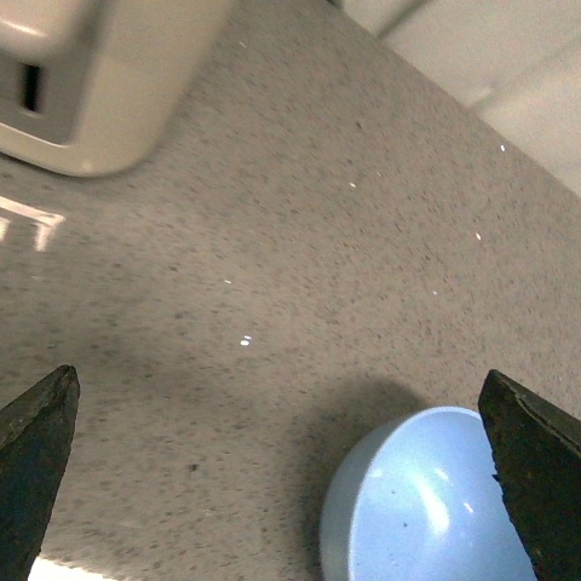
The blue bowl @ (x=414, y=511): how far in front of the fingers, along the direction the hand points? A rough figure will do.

Approximately 10 cm

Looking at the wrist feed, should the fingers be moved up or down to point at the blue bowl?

Down

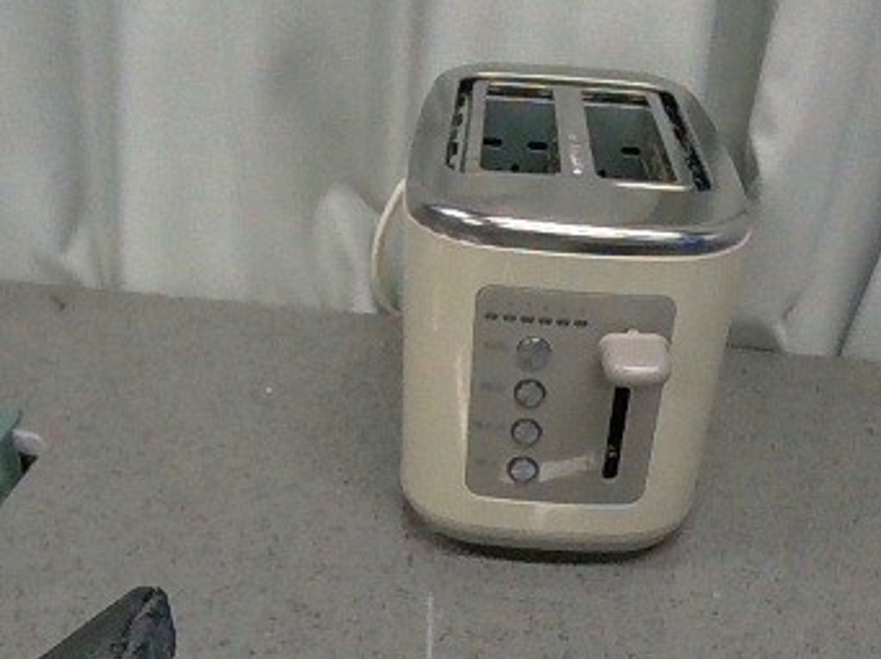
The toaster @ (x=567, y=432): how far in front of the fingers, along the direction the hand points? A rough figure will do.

Approximately 32 cm

